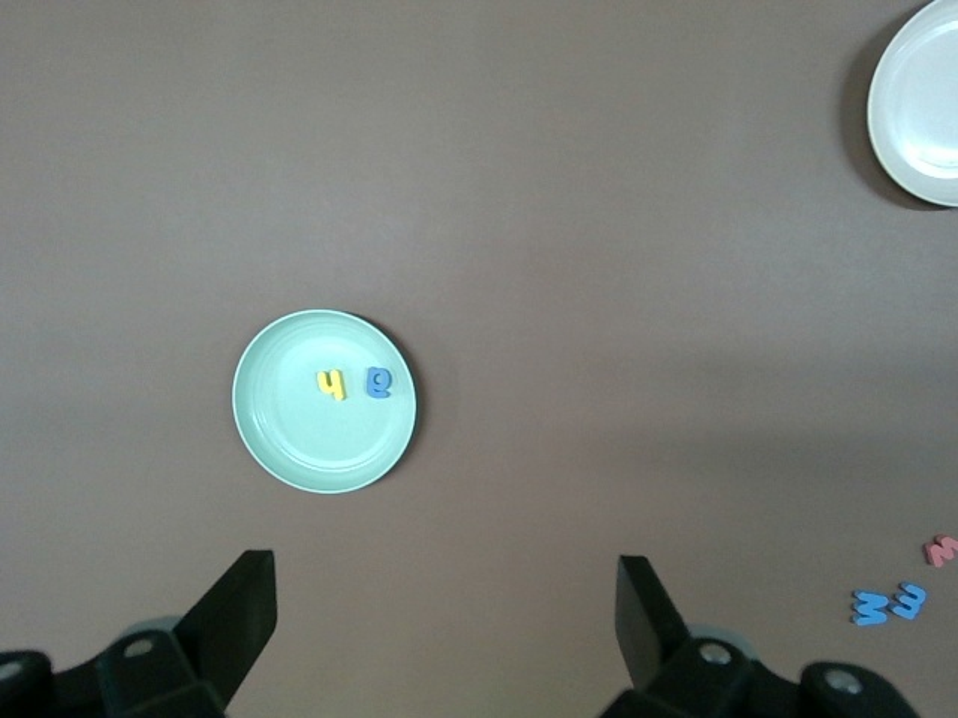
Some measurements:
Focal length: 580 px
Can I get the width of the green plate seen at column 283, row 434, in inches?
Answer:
7.8
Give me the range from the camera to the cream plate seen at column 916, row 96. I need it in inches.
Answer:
22.1
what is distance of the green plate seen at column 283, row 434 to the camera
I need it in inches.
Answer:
25.4
